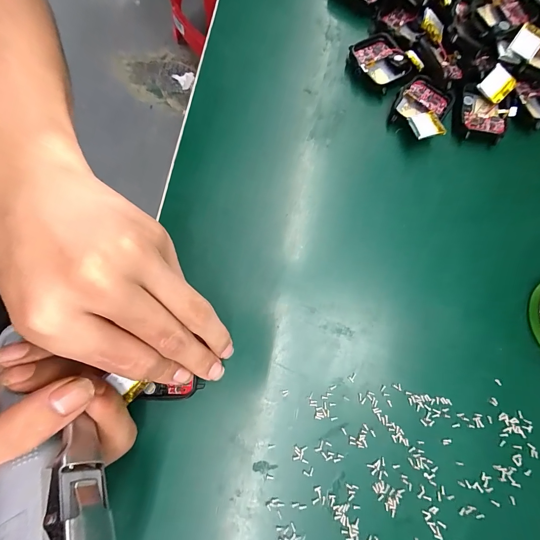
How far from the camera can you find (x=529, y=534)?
0.174 meters

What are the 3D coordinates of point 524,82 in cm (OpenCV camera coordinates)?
(19.9, -14.7, 23.3)

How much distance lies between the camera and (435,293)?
0.207m

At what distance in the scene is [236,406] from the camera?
7.30 inches

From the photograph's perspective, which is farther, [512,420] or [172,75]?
[172,75]

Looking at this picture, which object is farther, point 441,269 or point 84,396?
point 441,269

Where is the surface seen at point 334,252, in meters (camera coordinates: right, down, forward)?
(0.045, -0.012, 0.205)

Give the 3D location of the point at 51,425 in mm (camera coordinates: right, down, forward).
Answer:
(-93, 66, 127)

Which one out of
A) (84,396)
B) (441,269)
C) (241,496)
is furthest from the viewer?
(441,269)

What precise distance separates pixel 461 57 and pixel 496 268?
17.0 cm

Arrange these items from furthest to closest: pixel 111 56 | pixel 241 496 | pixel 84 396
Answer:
pixel 111 56 → pixel 241 496 → pixel 84 396

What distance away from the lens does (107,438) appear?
14.5 centimetres

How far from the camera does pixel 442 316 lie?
0.668 ft

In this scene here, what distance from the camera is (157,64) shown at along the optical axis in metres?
1.045

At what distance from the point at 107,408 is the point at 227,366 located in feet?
0.226

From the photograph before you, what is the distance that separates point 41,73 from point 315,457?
28.9 cm

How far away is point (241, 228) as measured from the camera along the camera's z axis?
210 mm

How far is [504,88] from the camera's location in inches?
8.77

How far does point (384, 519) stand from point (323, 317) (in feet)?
0.396

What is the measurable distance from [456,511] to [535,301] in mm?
143

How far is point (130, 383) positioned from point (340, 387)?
0.408 feet

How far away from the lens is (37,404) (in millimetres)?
126

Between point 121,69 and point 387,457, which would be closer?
point 387,457
